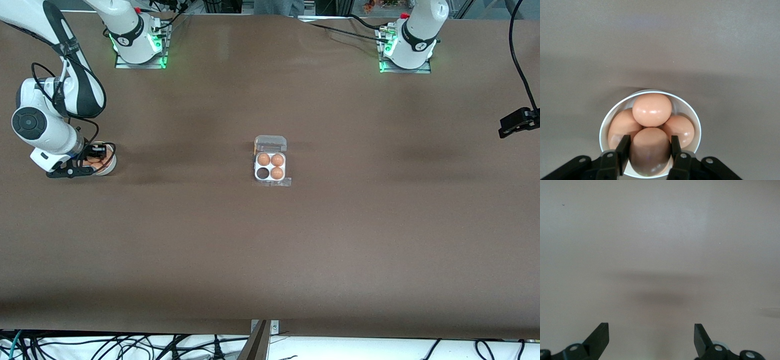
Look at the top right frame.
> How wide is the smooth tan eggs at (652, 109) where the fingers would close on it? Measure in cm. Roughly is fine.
4cm
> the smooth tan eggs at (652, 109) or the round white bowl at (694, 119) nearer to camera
the smooth tan eggs
